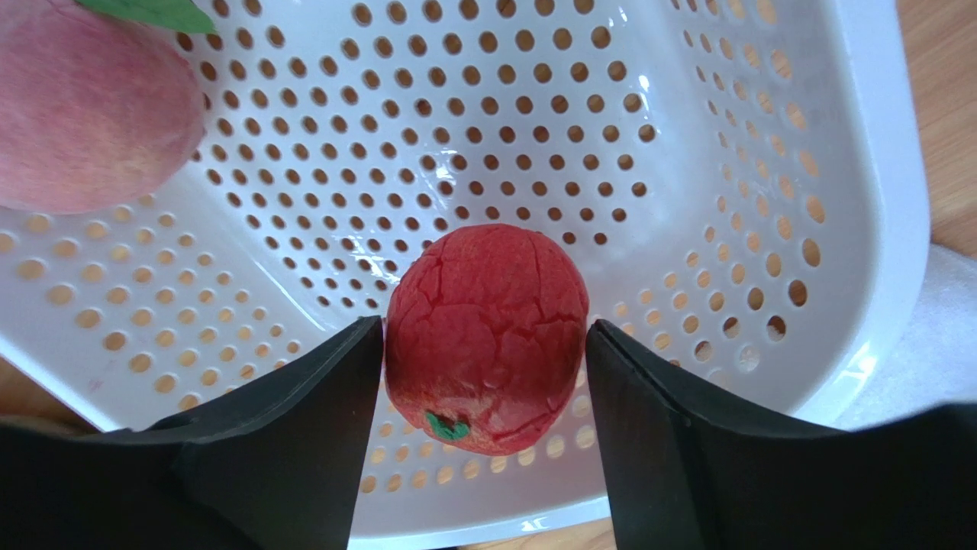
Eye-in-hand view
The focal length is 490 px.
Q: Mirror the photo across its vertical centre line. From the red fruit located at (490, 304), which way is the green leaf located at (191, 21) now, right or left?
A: Right
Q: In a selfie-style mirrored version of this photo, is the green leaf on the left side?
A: No
